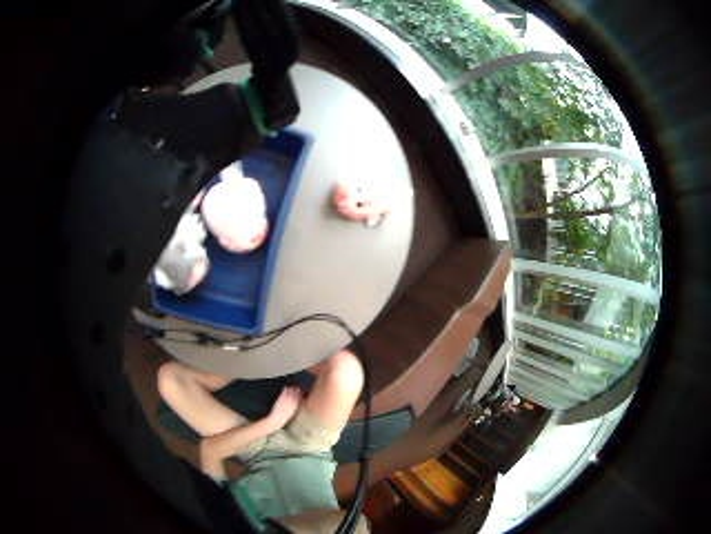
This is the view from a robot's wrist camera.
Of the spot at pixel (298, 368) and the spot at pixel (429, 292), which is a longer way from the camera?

the spot at pixel (429, 292)

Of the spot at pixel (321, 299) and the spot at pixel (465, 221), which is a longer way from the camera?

the spot at pixel (465, 221)

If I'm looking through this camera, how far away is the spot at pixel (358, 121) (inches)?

16.2 inches

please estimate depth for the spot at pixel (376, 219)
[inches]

18.1 inches

